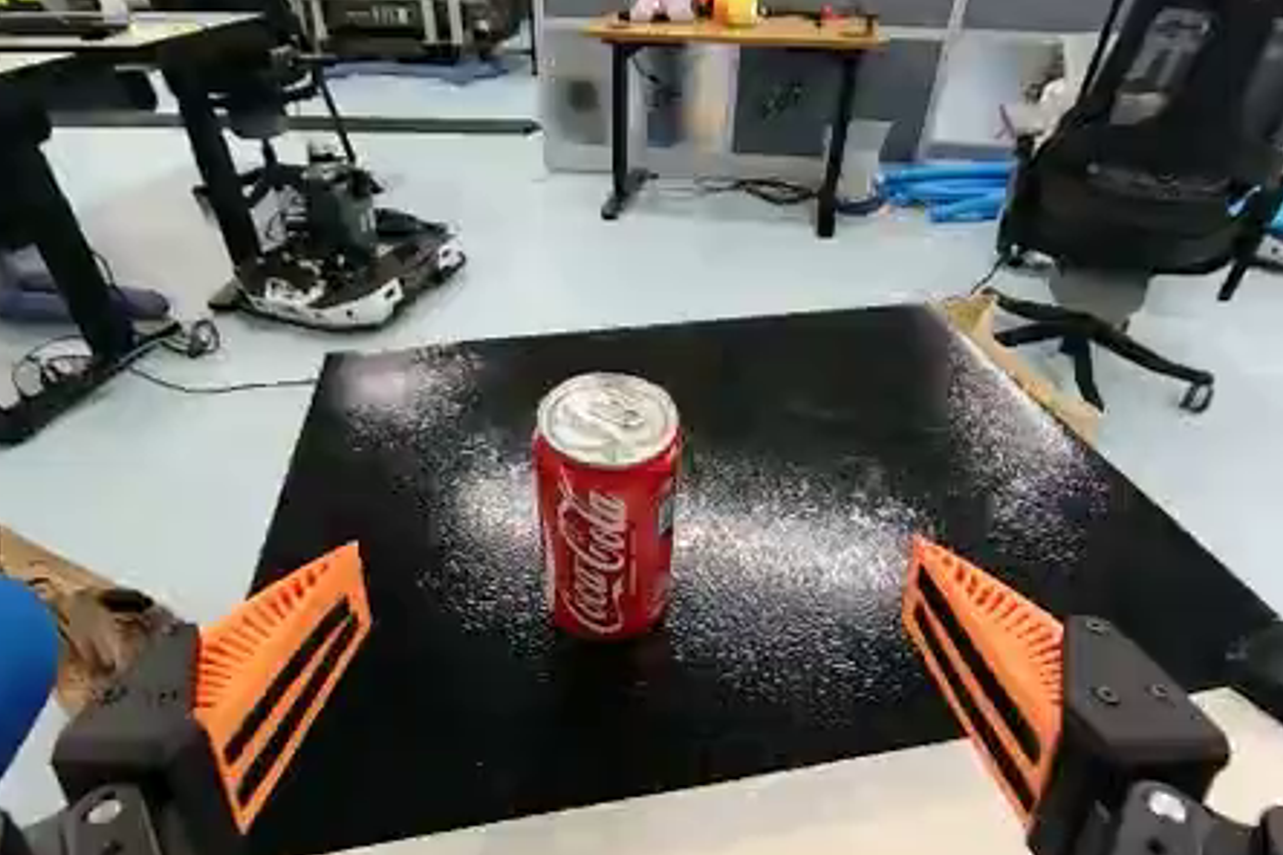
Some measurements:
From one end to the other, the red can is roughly 11.6 cm.
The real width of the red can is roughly 5.5 cm.
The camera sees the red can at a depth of 25.6 cm.
